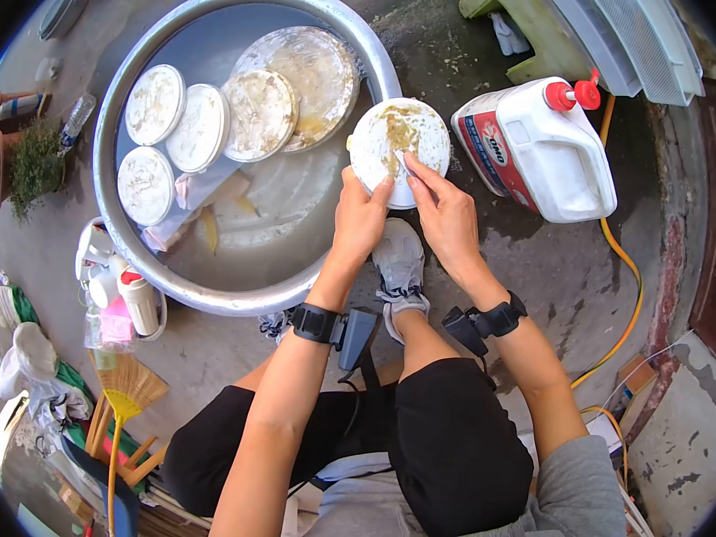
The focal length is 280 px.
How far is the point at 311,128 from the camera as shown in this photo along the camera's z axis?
348 millimetres

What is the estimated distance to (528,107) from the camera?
0.221 meters

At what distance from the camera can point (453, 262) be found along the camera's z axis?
0.953 feet

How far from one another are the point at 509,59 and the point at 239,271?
0.728 m

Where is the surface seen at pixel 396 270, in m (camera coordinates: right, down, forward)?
(0.068, 0.003, 0.488)

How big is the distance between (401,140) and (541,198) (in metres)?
0.197

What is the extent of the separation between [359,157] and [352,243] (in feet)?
0.356

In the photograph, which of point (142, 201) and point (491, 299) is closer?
point (491, 299)

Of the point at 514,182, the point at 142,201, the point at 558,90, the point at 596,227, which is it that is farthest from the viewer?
the point at 596,227

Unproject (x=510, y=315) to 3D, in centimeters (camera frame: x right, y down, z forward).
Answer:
(17.0, 5.1, 27.1)

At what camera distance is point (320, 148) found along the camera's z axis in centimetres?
43.6

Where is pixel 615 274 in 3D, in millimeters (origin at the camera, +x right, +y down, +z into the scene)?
(792, 10, 568)

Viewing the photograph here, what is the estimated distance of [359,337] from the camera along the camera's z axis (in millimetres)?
284

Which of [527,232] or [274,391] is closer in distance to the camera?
[274,391]

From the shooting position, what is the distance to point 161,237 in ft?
1.345

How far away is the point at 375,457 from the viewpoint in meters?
0.337

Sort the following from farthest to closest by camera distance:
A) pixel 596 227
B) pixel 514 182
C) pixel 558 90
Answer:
pixel 596 227
pixel 514 182
pixel 558 90

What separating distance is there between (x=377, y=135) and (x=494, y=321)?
258 millimetres

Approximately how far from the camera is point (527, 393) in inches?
10.99

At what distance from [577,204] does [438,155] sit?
198 millimetres

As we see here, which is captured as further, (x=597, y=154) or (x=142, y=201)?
(x=142, y=201)

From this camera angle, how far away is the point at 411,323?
1.388 ft

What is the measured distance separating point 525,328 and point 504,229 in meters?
0.327
